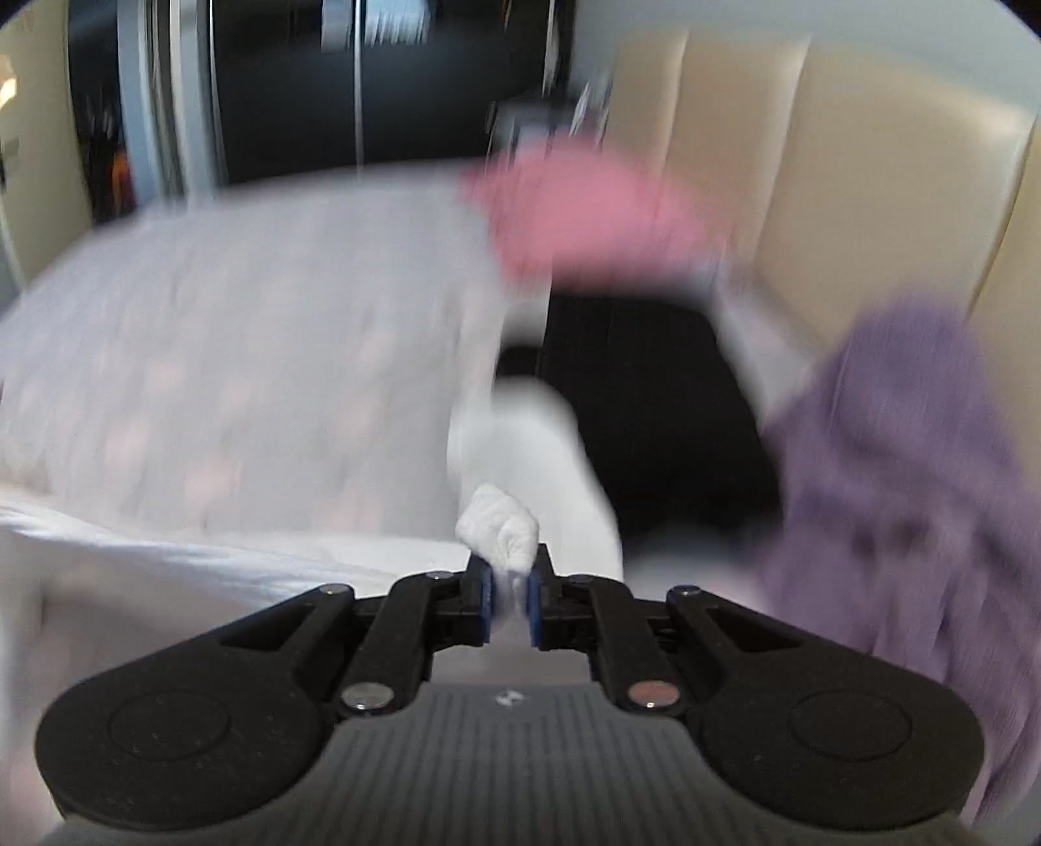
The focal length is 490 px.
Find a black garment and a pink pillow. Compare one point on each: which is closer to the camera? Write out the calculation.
Black garment: at (667, 421), depth ≈ 36.8 cm
Pink pillow: at (572, 209), depth ≈ 83.3 cm
Depths: 36.8 < 83.3
Answer: black garment
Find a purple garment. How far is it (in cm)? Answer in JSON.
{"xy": [905, 550], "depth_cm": 32.3}
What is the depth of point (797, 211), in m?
0.704
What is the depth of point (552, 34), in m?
1.746
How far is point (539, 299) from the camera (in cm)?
78.5
